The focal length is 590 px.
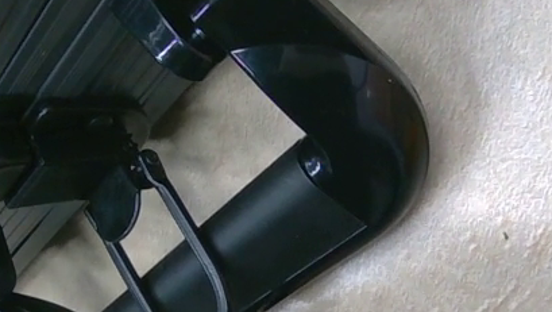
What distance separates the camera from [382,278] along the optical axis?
0.135 meters

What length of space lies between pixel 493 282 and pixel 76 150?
0.093 meters

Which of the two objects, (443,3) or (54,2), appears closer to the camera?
(54,2)

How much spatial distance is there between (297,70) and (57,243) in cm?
13.8

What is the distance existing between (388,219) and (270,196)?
2.5 centimetres

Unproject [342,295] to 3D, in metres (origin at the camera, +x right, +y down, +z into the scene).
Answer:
(0.016, 0.034, 0.141)

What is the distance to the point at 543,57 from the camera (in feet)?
0.371

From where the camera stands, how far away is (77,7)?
10.3 centimetres

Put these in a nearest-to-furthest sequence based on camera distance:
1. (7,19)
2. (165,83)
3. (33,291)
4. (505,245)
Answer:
(7,19), (505,245), (165,83), (33,291)

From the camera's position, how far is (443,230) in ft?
0.413

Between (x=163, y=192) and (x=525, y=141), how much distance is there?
79 millimetres

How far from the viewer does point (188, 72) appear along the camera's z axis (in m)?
0.108

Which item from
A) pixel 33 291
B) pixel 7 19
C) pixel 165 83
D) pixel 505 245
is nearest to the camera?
pixel 7 19

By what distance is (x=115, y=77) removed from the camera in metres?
0.128

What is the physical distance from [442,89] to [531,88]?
1.8 centimetres

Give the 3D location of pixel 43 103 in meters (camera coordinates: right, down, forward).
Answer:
(-0.047, -0.011, 0.120)

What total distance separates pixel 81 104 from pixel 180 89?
1.14 inches

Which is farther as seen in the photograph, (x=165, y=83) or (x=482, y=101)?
(x=165, y=83)

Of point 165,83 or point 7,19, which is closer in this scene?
point 7,19

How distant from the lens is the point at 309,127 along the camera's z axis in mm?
111

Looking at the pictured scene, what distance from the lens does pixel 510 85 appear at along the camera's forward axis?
0.117 metres

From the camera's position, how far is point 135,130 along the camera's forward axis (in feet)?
0.474

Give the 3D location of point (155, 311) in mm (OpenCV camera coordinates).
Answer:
(-30, 38, 143)
